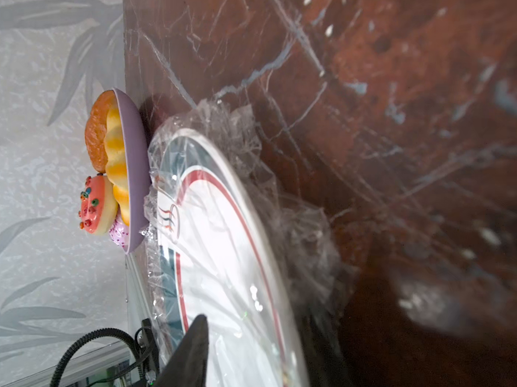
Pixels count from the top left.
How far must I translate sideways so my jaws align with the purple plate at pixel [133, 128], in inches? -> Left: 5 inches
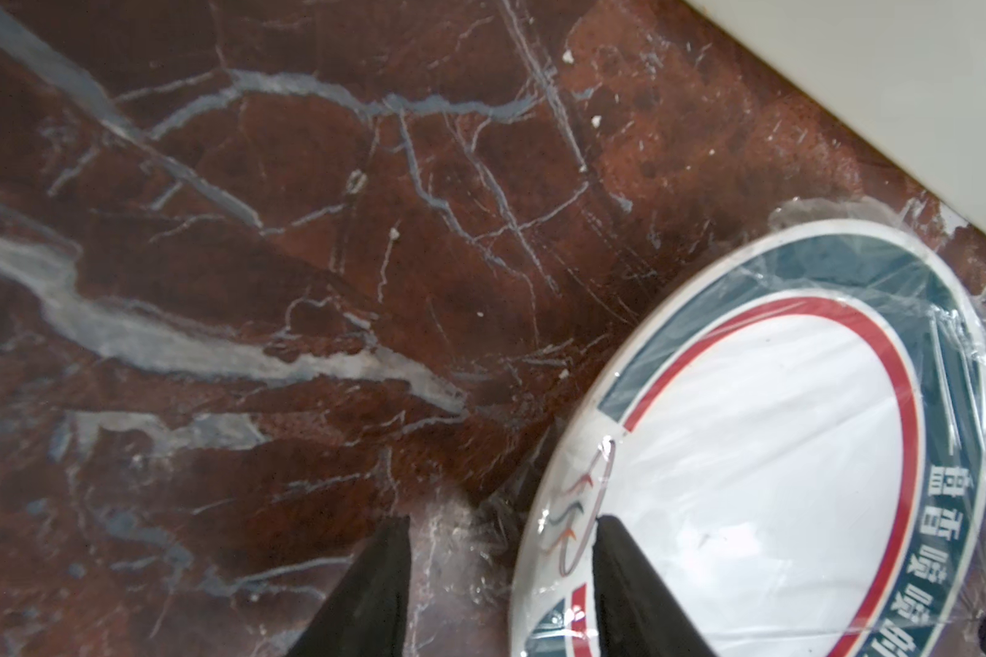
How far must I translate sideways so my jaws align with the plastic wrap at pixel [823, 439], in inches? -> Right: 4 inches
